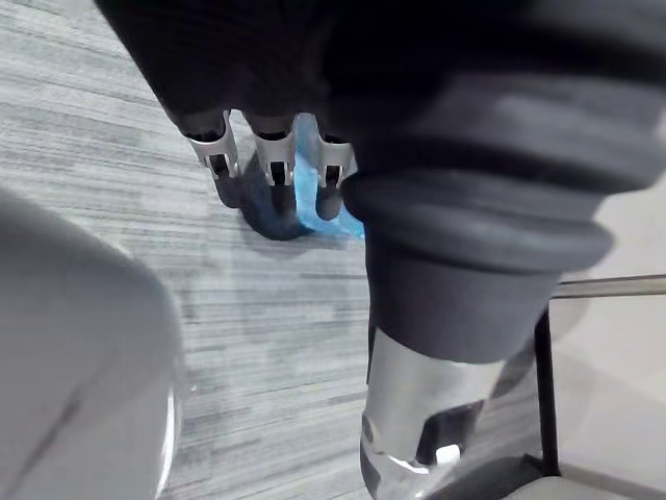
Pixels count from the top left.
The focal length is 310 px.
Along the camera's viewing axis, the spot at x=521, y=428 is 103.5 centimetres out.
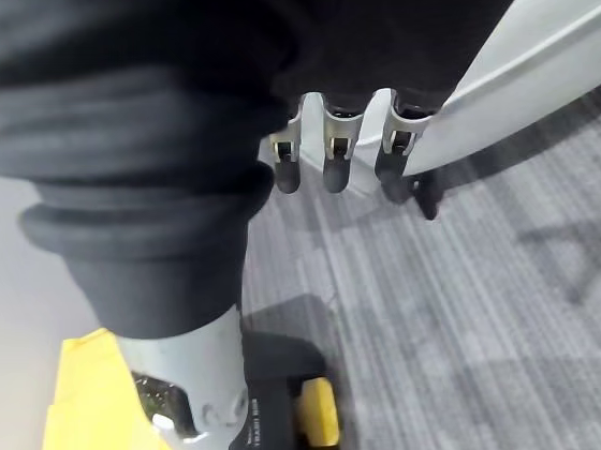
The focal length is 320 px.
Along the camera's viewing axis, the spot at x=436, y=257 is 62.7 centimetres out.
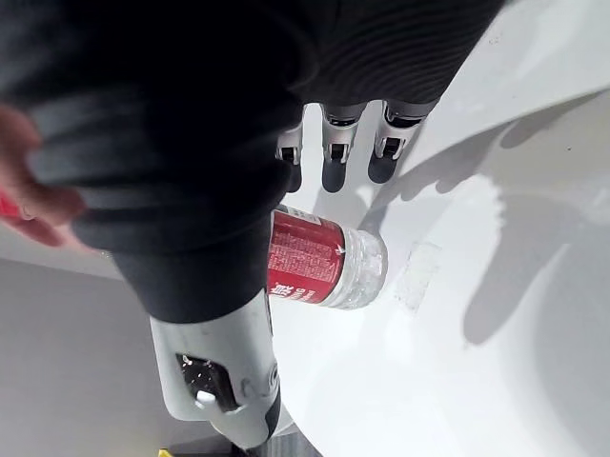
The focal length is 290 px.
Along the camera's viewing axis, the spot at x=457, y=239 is 14.1 centimetres out.
